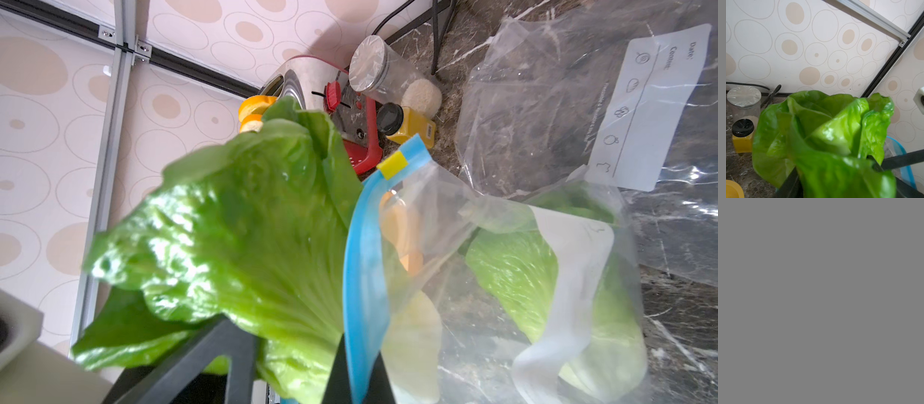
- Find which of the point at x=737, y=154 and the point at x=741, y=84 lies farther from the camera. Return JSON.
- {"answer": "point at x=741, y=84"}
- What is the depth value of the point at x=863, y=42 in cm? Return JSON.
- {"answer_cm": 51.6}
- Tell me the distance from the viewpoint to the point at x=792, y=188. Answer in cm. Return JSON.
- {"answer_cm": 6.5}
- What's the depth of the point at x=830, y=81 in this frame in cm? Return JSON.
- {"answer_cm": 63.4}
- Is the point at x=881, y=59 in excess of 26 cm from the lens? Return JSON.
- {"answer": true}
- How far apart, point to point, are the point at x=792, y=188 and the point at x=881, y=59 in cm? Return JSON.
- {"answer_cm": 70.2}
